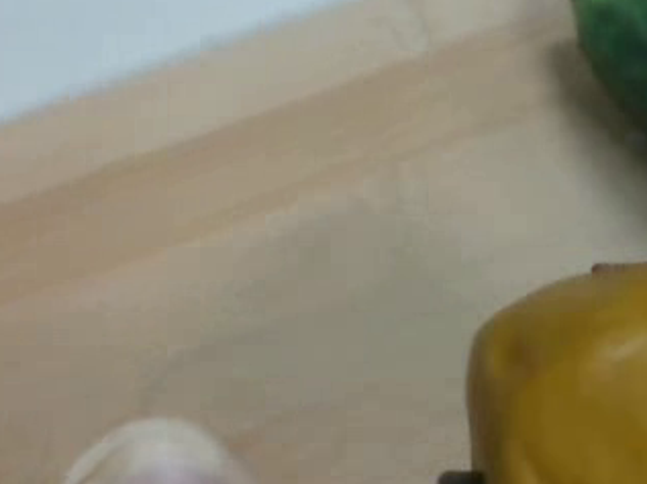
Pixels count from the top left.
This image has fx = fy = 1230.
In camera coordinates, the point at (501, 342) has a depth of one hundred seventy millimetres.
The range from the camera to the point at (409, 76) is three hundred nine millimetres.
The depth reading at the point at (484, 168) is three hundred two millimetres.
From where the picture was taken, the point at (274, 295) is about three hundred one millimetres away.
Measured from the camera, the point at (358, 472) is two hundred ninety millimetres away.
